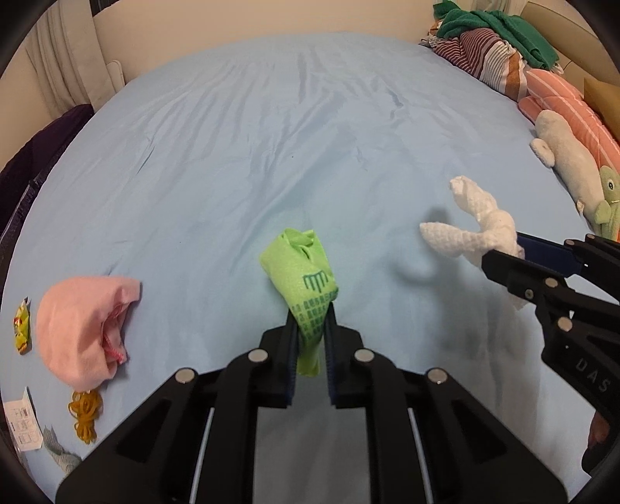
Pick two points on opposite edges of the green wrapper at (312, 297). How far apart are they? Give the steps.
True span ≈ 2.4 cm
Endpoints: (287, 306), (338, 289)
Span in pixels = √((338 - 287)² + (306 - 289)²) = 54 px
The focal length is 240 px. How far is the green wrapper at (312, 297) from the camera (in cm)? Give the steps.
Depth = focal length · true span / span in pixels = 240 · 2.4 / 54 = 10.7 cm
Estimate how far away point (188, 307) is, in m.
0.172
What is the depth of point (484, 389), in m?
0.133
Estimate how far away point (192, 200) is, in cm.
22.4
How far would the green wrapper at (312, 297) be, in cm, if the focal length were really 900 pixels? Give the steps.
Depth = focal length · true span / span in pixels = 900 · 2.4 / 54 = 40.0 cm
